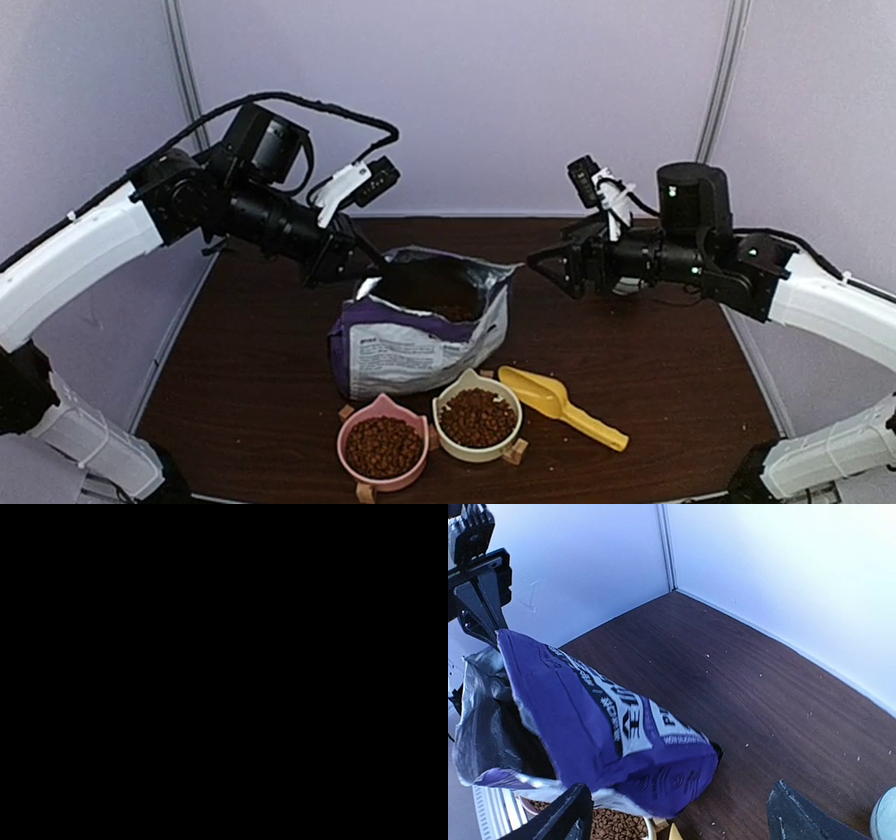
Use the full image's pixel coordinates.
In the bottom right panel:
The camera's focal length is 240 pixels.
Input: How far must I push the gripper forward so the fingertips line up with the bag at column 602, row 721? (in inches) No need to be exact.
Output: 3in.
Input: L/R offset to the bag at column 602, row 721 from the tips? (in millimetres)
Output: Left 57mm.
